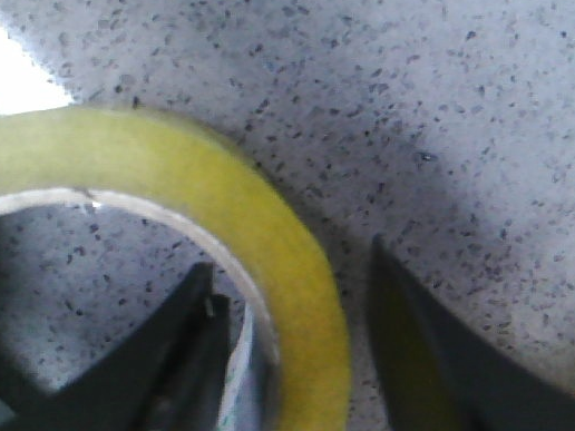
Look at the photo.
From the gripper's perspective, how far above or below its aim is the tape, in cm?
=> up: 3.2 cm
